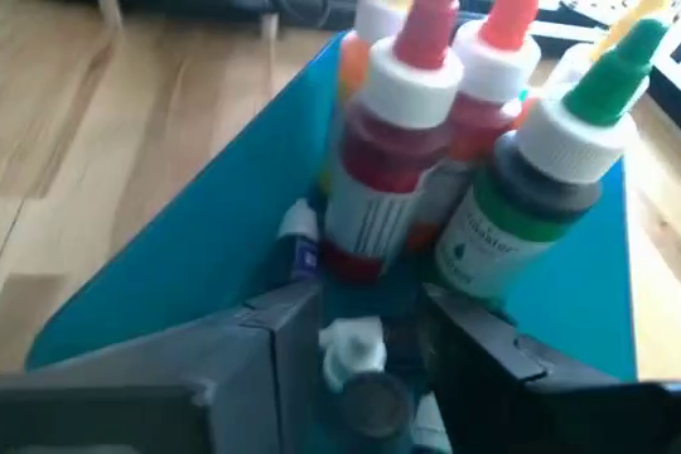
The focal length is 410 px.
To aim the arm at the white cap at (406,95), jog it 1.0 cm right and 5.1 cm up.
For the fingertips to be even with the white cap at (406,95), the arm must advance 2.4 cm.
The lateral move that lines the hand up with the teal bin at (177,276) is 5.6 cm left.
Lining my fingers up with the red-labelled bottle at (395,139) takes a sideways move of 0.8 cm right.
Measured along the approach axis, the fingertips are short of the red-labelled bottle at (395,139) by 2.9 cm.
